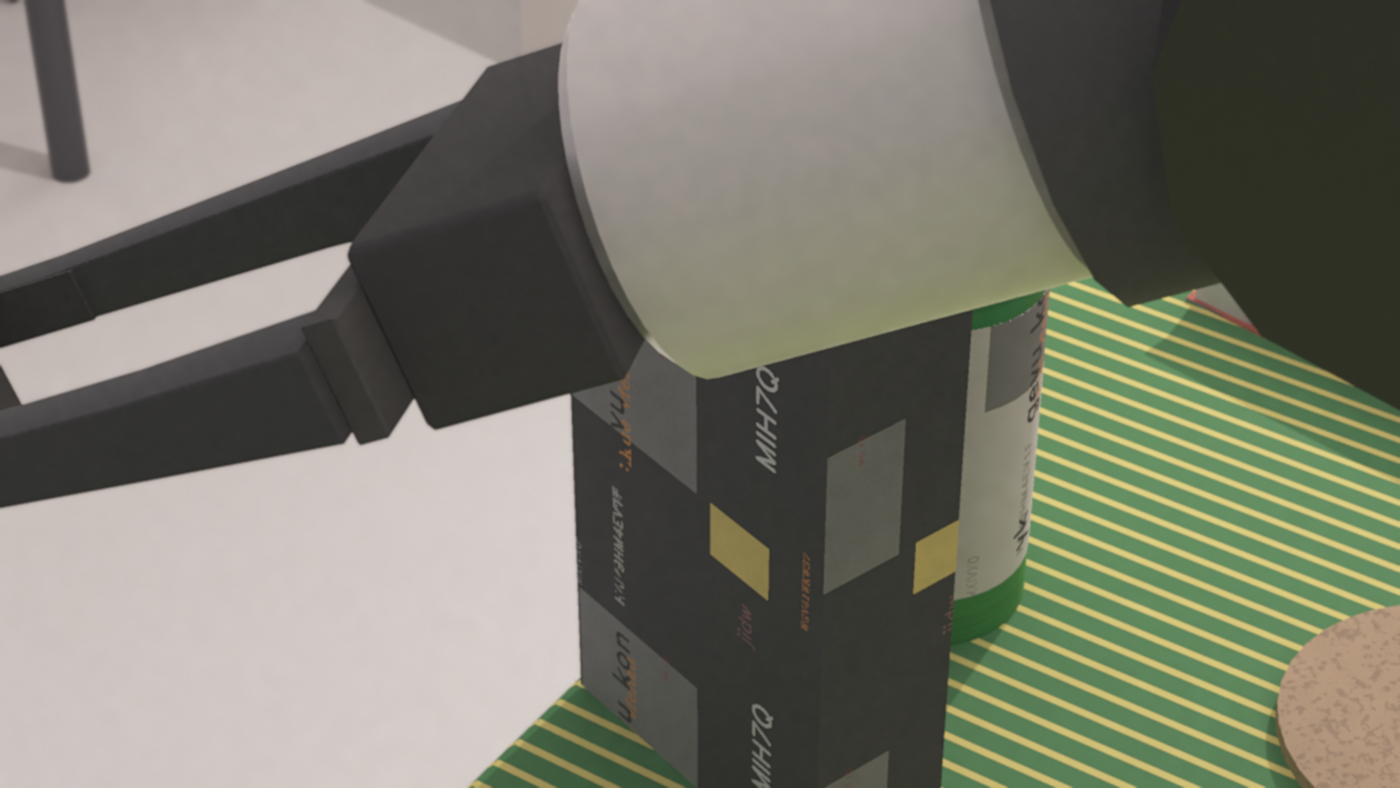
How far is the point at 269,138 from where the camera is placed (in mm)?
2144

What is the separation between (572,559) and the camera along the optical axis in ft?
5.794

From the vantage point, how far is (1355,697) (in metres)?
0.697

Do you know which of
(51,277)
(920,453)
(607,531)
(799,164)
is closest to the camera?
(799,164)

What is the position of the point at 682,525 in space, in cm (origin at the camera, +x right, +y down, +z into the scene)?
(-0.4, 2.8, 63.5)

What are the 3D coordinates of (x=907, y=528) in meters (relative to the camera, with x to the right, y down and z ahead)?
(0.043, 0.028, 0.607)

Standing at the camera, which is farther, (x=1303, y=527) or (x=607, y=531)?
(x=1303, y=527)

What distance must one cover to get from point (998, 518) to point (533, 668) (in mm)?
1012

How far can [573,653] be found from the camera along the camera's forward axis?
1.699 metres

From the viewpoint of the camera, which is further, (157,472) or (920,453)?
(920,453)

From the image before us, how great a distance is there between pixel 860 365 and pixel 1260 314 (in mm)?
177

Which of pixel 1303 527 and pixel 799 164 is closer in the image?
pixel 799 164

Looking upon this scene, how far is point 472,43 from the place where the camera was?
2.252 m

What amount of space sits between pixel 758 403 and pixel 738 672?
3.05 inches

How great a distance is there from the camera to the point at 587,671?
0.701 m

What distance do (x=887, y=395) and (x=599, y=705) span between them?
0.508 feet

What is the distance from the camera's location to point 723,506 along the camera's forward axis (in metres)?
0.618

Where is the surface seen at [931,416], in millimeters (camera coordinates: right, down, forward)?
(47, 5, 593)

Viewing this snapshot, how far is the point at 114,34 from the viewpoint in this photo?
7.428 ft

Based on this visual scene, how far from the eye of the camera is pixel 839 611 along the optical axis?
0.605 meters

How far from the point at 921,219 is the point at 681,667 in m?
0.257

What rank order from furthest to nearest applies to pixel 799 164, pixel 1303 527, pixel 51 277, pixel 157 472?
pixel 1303 527, pixel 51 277, pixel 157 472, pixel 799 164
